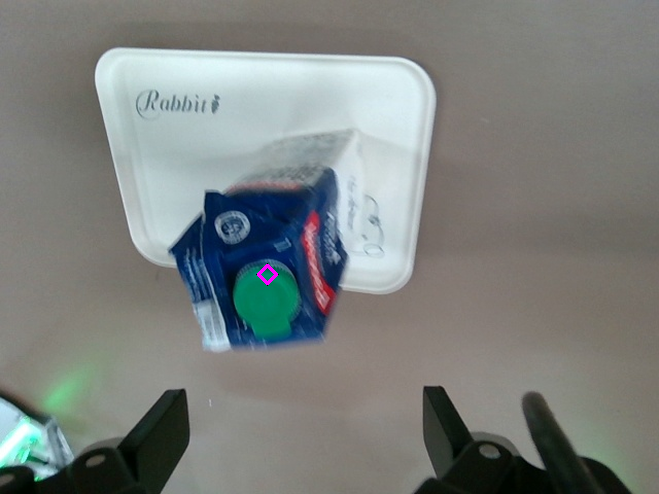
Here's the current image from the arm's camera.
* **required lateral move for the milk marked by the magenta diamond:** left
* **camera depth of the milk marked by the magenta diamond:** 8 in
